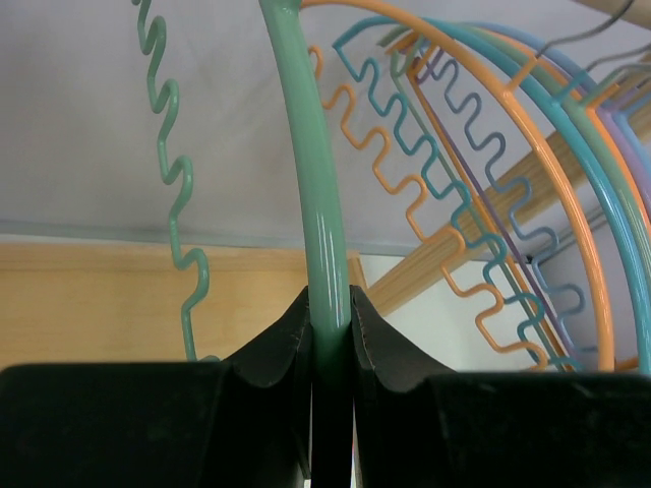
How far is it from point <108, 174> over to point <28, 233>?
Options: 29 centimetres | 47 centimetres | 11 centimetres | 18 centimetres
18 centimetres
What's the camera depth reading for point <612, 169>?
Options: 23 centimetres | 58 centimetres | 37 centimetres
23 centimetres
Point <43, 341> — depth?
Options: 25 centimetres | 50 centimetres
50 centimetres
Estimate the real-world distance between point <612, 169> and point <43, 341>.
Options: 20 centimetres | 35 centimetres | 62 centimetres | 110 centimetres
62 centimetres
